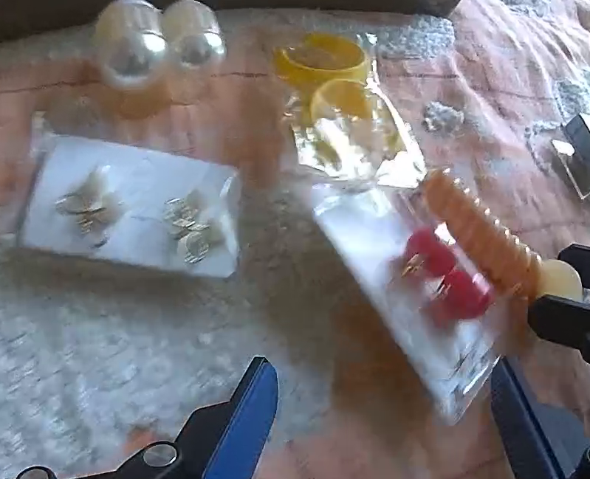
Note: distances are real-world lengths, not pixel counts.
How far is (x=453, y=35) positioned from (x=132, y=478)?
0.792ft

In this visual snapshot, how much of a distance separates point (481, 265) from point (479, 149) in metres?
0.06

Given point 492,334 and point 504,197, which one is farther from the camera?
point 504,197

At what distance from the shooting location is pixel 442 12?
0.737 feet

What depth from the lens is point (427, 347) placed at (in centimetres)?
12.8

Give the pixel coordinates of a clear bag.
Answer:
(321, 57)

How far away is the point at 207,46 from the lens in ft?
0.47

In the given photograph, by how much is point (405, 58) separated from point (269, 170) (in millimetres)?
94

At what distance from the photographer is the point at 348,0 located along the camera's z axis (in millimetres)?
200

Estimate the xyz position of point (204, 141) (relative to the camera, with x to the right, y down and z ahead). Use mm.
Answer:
(-32, -34, 154)

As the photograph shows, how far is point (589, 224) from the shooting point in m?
0.19

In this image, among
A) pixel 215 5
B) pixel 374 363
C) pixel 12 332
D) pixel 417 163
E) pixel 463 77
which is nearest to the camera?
pixel 12 332

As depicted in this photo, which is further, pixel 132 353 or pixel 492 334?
pixel 492 334

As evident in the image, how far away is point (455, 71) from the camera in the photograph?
8.05 inches

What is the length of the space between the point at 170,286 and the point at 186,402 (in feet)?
0.11

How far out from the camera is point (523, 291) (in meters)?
0.15

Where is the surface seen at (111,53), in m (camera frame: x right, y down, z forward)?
(-0.061, -0.058, 0.129)

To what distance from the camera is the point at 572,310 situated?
0.428ft
